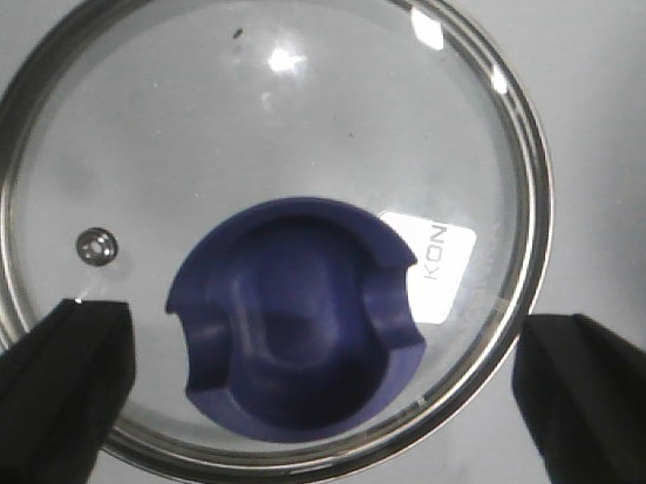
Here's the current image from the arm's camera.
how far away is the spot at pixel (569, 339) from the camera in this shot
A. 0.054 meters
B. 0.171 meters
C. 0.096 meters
C
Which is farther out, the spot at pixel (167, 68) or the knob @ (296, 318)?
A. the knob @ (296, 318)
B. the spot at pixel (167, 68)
B
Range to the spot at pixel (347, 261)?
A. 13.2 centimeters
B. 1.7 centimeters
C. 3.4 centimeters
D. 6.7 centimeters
A
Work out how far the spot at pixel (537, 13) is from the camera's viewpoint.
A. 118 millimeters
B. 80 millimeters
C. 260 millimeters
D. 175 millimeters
D
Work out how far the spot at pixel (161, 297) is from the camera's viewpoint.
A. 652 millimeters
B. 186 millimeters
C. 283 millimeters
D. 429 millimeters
B
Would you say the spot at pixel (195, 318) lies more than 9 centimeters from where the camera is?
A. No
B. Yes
B
